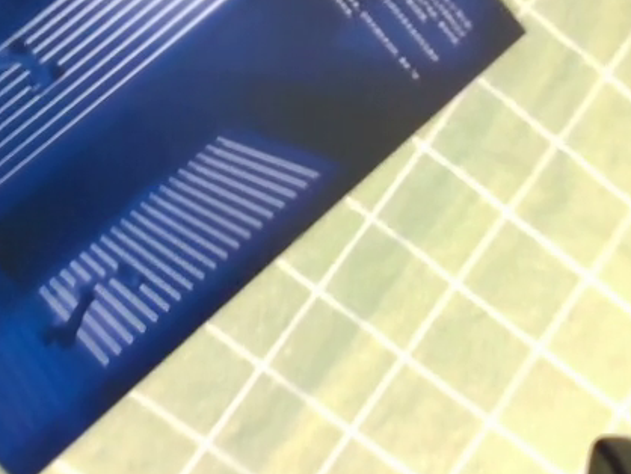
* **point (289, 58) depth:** 40 cm.
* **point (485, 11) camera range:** 42 cm.
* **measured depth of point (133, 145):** 38 cm.
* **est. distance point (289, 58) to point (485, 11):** 9 cm.
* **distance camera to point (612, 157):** 43 cm.
